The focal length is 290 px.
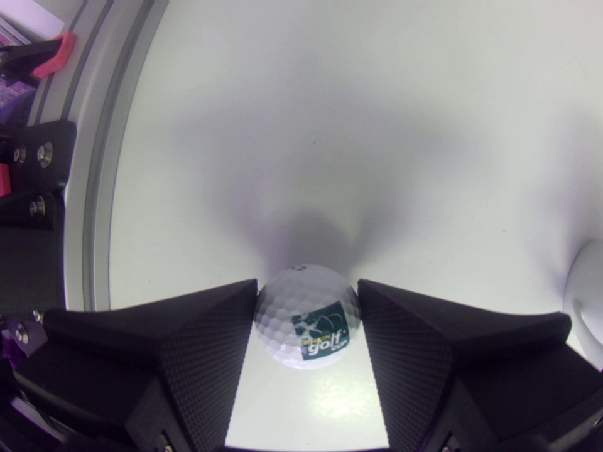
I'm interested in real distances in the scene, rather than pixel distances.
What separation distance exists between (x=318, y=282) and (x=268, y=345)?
0.121 feet

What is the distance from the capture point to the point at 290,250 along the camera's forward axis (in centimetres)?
13.6

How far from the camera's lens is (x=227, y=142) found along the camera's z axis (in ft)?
0.458

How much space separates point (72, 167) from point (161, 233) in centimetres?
6.4

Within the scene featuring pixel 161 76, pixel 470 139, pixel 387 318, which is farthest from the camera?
pixel 161 76

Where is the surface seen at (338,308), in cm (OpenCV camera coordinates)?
(1.6, 3.5, 11.7)

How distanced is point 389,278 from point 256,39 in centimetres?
14.7

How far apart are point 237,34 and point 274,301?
14.8 cm

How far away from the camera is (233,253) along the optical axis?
140mm

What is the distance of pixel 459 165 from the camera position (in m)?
0.125

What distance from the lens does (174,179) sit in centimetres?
14.4

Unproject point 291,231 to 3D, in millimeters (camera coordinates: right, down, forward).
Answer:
(-5, 3, 136)

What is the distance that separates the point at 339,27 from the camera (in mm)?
131

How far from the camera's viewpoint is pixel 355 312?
0.408 feet

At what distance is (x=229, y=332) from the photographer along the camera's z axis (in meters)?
0.101

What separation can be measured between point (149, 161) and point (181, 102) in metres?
0.038

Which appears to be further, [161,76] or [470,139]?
[161,76]

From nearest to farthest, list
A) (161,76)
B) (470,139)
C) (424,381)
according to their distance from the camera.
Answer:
(424,381), (470,139), (161,76)

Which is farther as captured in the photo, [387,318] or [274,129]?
[274,129]

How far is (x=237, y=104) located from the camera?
0.456 feet

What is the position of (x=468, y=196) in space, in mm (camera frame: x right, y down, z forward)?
(82, -14, 124)

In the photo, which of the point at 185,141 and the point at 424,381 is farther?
the point at 185,141

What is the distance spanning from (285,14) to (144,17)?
9.7 centimetres
